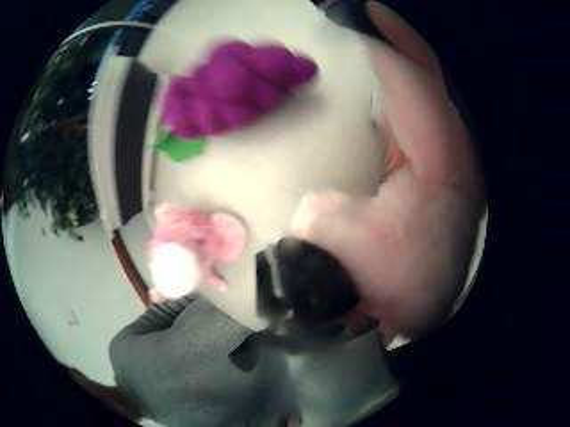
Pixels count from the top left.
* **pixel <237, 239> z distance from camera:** 16.3cm
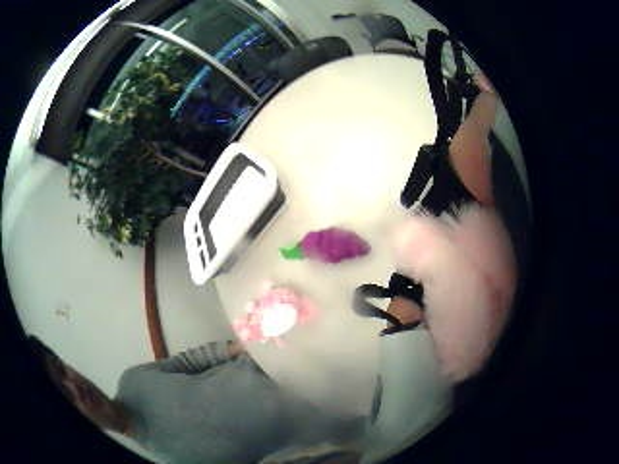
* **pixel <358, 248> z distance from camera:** 22.0cm
